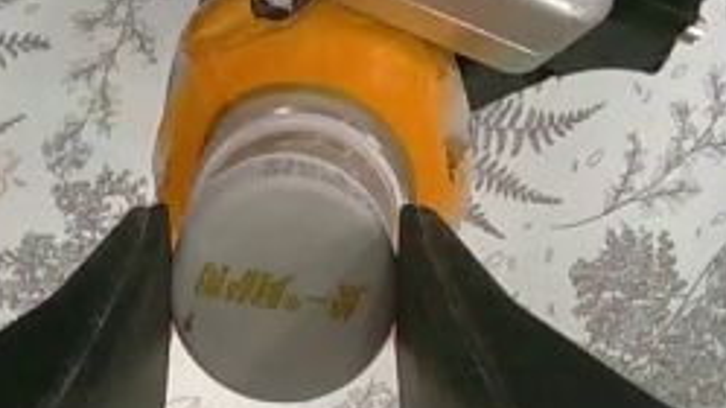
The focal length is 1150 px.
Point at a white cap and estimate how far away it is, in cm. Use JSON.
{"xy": [301, 190], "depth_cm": 13.9}
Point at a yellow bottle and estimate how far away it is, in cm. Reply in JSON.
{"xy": [313, 120], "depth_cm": 15.7}
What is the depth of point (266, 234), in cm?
14.0
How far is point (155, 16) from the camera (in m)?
0.442
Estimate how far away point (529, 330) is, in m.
0.101
